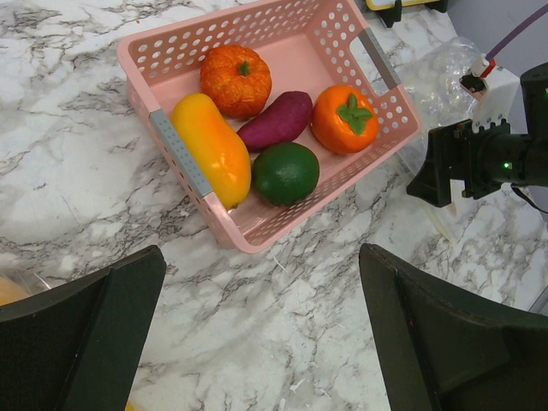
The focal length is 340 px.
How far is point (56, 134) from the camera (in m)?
0.308
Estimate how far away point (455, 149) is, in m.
0.408
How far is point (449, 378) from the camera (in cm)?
7.5
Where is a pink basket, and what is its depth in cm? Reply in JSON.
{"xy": [390, 86], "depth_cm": 41.8}
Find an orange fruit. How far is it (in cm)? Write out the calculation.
Pixel: (236, 80)
Edges: (209, 50), (263, 108)
Size in pixels = √((263 - 209)² + (108 - 50)²) = 79 px
True size ≈ 8.0 cm
Distance from the camera = focal length · true size / size in pixels = 340 · 8.0 / 79 = 34.4 cm
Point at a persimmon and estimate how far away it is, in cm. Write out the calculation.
Pixel: (344, 119)
Edges: (319, 95), (369, 145)
Size in pixels = √((369 - 319)² + (145 - 95)²) = 71 px
True size ≈ 8.5 cm
Distance from the camera = focal length · true size / size in pixels = 340 · 8.5 / 71 = 40.7 cm
